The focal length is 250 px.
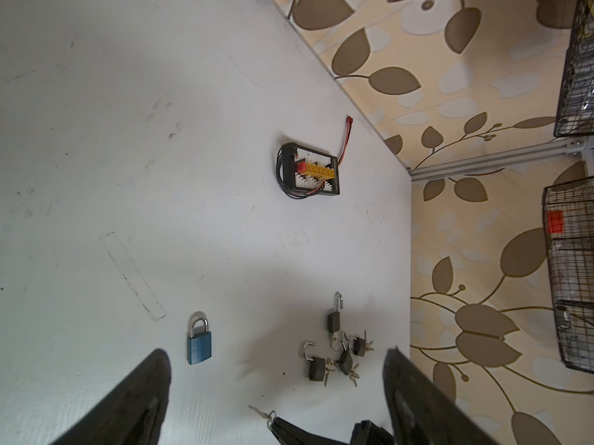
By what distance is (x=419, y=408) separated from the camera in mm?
73

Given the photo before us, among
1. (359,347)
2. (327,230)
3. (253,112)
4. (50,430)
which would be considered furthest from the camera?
(359,347)

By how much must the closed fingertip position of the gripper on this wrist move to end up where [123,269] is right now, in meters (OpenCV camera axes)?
(-0.148, -0.012, 0.117)

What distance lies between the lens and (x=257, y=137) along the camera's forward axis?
0.347m

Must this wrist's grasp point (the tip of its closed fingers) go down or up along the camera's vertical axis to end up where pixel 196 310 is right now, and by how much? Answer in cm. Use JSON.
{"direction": "down", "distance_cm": 3.8}

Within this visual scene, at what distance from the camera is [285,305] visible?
37.0 centimetres

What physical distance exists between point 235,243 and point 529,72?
0.649 metres

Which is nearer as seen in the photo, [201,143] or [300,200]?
[201,143]

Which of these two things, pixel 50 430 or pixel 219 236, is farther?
pixel 219 236

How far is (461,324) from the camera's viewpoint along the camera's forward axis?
0.772m

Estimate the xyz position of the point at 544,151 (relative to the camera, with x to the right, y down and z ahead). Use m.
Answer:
(0.664, -0.181, 0.726)

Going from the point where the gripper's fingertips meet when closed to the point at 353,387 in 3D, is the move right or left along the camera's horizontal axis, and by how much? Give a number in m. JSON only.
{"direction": "right", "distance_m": 0.118}

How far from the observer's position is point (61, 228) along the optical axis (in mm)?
180

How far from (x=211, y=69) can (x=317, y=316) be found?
0.379 meters

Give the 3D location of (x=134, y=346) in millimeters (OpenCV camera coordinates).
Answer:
(-148, 105, 214)

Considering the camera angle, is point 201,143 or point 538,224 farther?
point 538,224

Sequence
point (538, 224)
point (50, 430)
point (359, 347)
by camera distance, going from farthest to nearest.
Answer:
point (538, 224), point (359, 347), point (50, 430)

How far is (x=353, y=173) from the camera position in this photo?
565 mm

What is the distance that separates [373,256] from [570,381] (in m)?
0.520

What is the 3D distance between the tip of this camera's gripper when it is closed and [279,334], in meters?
0.281

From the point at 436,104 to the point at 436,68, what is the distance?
0.109 meters

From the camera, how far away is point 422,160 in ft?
2.844

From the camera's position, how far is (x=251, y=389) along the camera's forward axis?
31.1cm

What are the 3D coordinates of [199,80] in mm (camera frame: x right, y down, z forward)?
(-115, -155, 282)

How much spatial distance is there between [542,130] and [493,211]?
0.220 m

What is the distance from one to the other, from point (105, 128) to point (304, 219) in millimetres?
286

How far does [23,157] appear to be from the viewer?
6.53 inches
